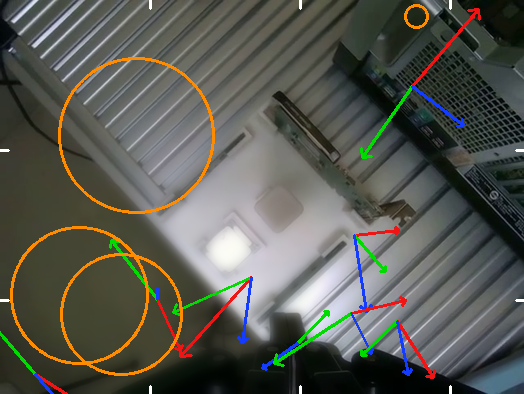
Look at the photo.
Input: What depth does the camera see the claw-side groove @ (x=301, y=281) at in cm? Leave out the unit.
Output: 36.4
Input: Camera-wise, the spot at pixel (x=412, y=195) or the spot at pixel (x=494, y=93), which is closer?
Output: spot at pixel (x=494, y=93)
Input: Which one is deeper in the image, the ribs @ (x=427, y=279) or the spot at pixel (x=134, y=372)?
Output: spot at pixel (x=134, y=372)
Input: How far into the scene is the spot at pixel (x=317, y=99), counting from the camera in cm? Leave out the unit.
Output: 38.8
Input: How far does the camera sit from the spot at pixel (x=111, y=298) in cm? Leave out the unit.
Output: 120.9
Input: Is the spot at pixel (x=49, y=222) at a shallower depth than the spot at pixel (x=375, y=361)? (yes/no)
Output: no
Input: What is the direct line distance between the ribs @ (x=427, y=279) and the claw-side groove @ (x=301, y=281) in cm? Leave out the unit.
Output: 15.5
